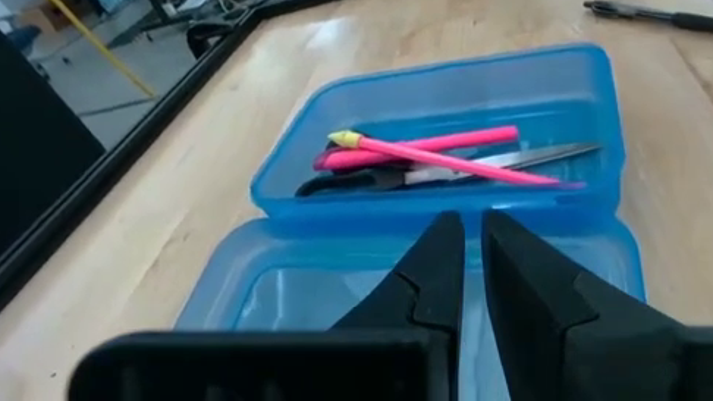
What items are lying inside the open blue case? Pink pencil, pink marker, scissors
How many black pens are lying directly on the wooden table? There is one black pen on the table.
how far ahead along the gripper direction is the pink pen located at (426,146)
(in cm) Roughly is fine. The gripper's remaining advance to be level with the pink pen located at (426,146) is 19 cm.
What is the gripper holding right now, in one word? Nothing
